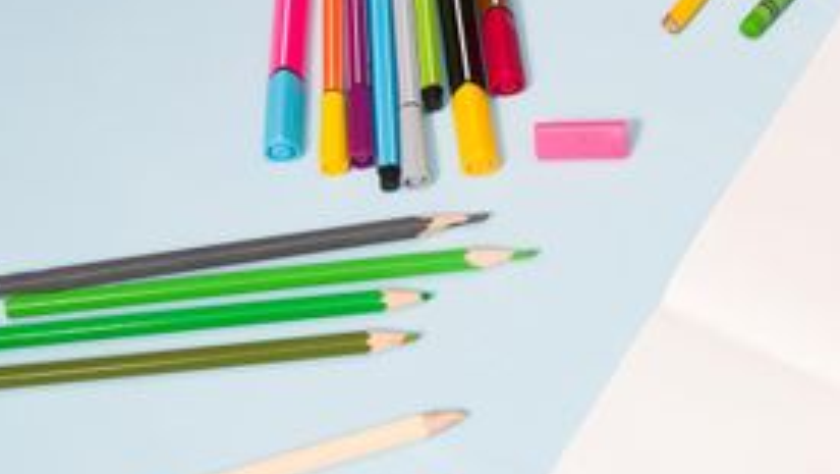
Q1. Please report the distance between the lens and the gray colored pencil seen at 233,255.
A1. I'd say 0.632 m.

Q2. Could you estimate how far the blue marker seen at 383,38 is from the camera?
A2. Depth: 0.683 m.

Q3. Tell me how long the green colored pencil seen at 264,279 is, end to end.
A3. close to 0.182 m

